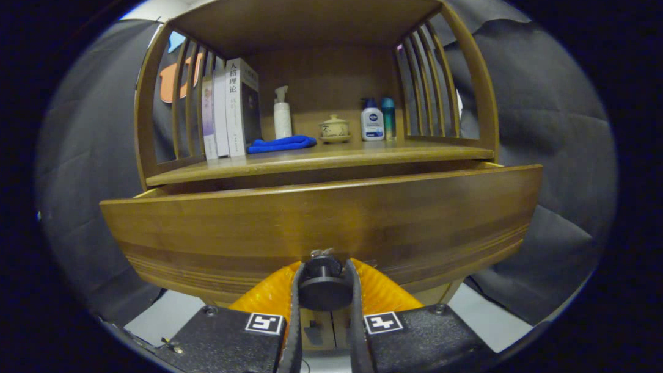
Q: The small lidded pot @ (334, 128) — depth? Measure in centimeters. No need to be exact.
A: about 46 centimeters
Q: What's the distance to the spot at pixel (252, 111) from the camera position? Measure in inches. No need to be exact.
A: about 17 inches
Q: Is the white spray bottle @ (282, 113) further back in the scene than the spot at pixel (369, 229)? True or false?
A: true
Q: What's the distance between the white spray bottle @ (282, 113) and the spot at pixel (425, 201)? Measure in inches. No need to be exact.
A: about 18 inches
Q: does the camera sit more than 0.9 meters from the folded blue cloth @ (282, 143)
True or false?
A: false
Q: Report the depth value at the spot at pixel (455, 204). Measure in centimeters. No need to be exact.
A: about 14 centimeters
